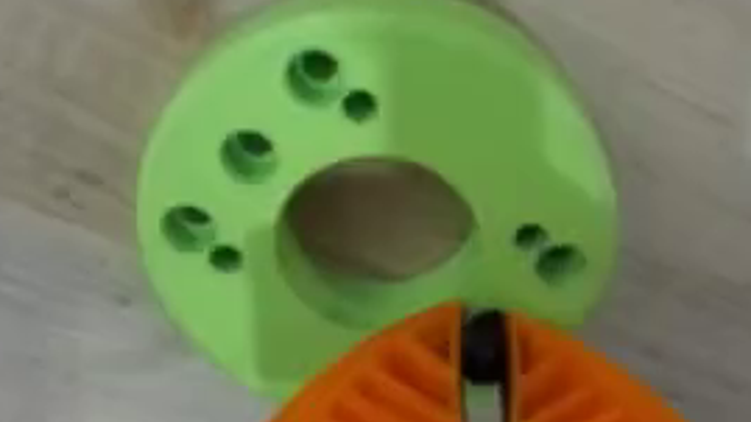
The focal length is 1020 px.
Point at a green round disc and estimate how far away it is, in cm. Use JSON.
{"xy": [372, 68], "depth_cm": 16.8}
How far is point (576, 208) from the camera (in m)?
0.184
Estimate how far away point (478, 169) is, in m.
0.179
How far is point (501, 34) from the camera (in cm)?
17.0
